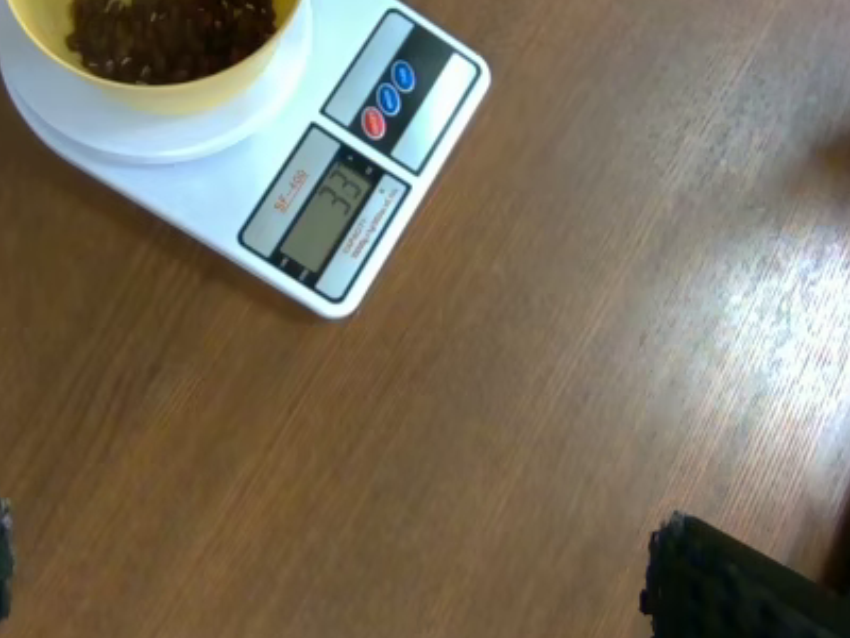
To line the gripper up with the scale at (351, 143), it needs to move 0.5cm to the right.
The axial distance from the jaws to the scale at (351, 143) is 25.5cm.
